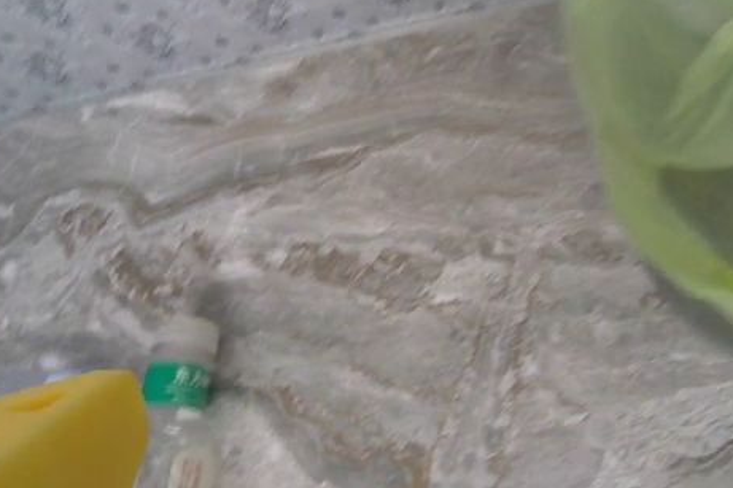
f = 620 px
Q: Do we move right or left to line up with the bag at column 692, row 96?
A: The bag at column 692, row 96? right.
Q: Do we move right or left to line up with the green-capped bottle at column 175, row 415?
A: The green-capped bottle at column 175, row 415? left.
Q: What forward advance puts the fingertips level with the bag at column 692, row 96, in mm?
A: I'd say 65 mm.
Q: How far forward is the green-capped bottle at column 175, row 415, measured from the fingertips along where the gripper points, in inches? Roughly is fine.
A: Looks like 8 in.
